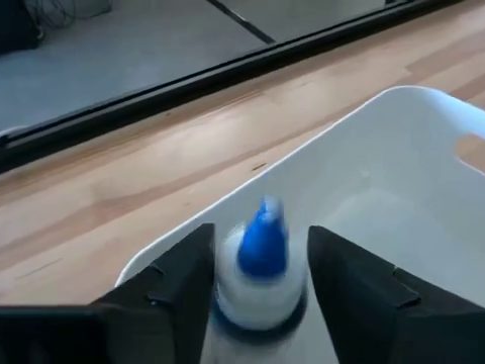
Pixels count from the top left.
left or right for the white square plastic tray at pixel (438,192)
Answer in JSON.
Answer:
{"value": "right"}
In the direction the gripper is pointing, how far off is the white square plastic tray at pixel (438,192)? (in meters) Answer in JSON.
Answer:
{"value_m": 0.093}
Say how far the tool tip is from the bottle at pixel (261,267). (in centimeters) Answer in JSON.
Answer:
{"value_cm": 2.0}
